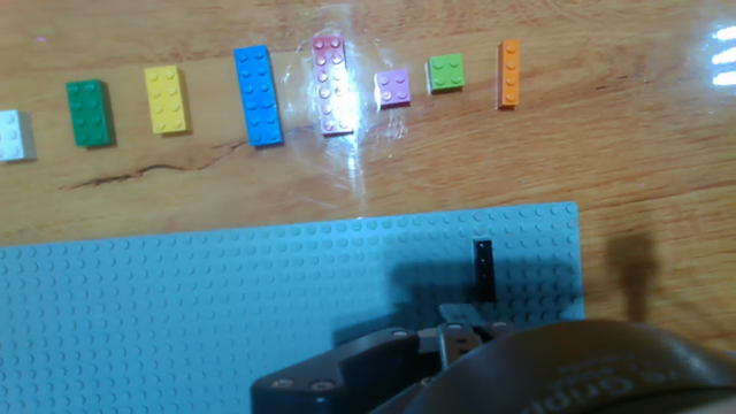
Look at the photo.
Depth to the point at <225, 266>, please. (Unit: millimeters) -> It's about 273 millimetres away.
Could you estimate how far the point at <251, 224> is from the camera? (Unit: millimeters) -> Maybe 274 millimetres.
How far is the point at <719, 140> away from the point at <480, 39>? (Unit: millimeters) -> Around 138 millimetres.
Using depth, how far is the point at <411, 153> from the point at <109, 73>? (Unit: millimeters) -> About 160 millimetres, straight-line.
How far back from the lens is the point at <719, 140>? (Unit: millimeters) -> Approximately 276 millimetres.
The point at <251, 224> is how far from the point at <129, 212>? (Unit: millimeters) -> Close to 63 millimetres.
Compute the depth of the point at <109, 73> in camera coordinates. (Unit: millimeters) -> Somewhere near 268 millimetres.
